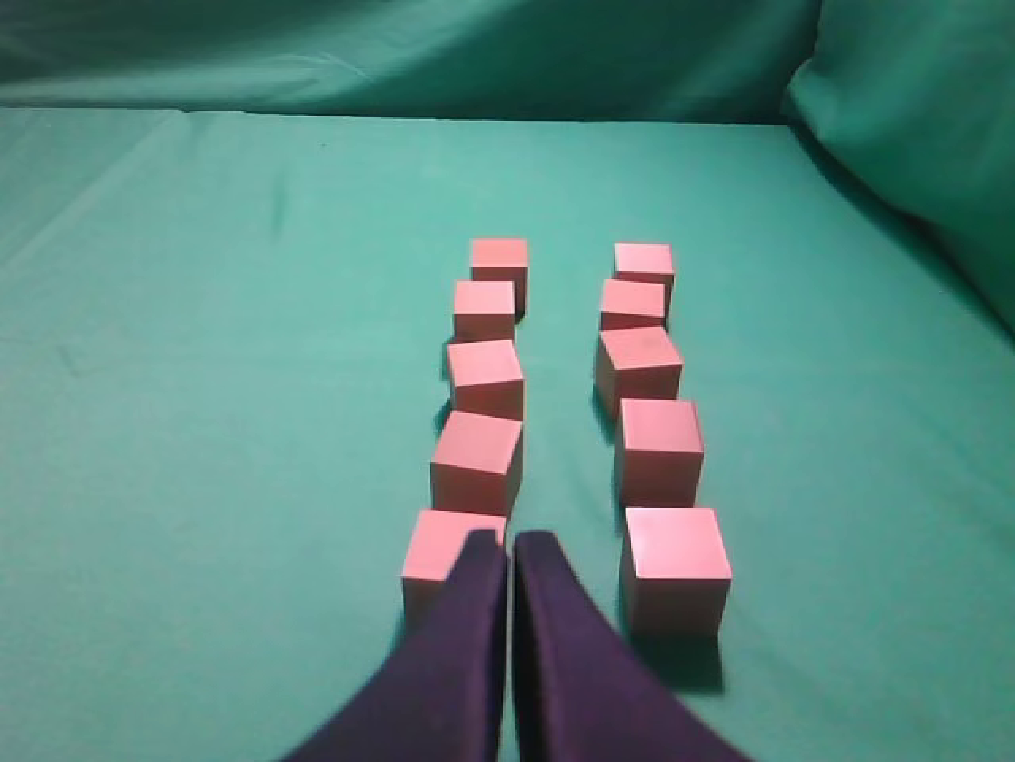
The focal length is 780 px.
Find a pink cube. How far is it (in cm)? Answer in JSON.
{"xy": [674, 567], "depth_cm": 24.3}
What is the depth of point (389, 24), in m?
0.660
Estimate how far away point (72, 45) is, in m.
0.703
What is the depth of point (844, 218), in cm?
51.6
